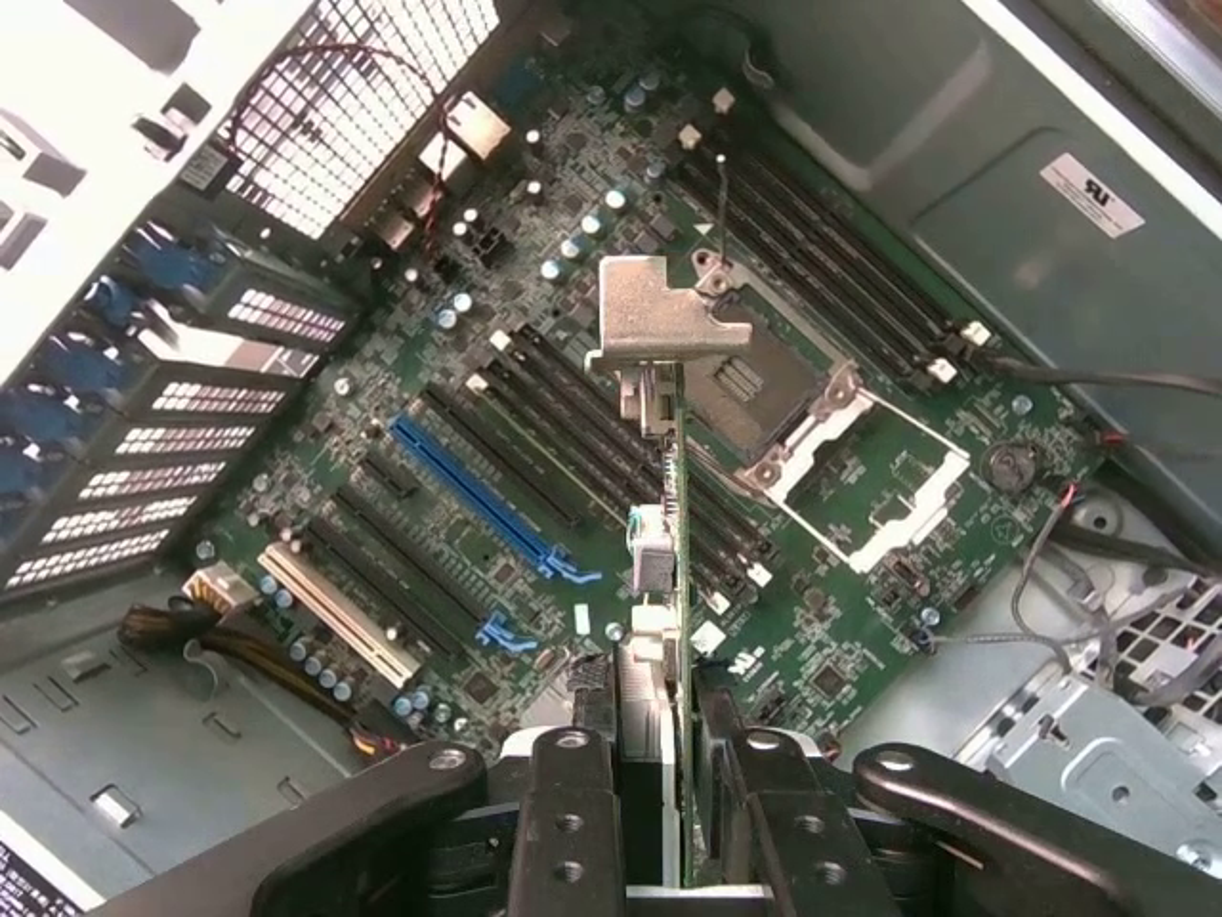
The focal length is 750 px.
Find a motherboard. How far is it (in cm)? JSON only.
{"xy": [455, 476], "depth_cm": 33.3}
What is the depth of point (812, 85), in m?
0.29
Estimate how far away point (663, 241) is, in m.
0.33
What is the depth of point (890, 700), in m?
0.35
